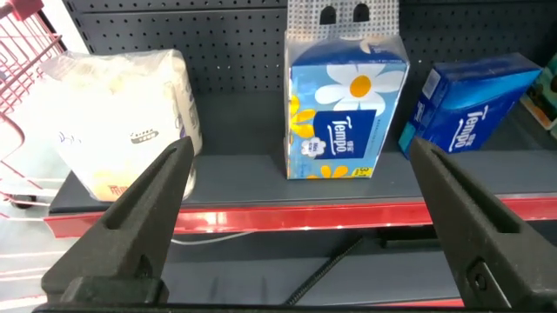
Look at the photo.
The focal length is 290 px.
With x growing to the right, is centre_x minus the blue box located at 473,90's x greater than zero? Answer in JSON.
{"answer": "no"}
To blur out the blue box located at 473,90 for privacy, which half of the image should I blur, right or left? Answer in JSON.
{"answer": "right"}
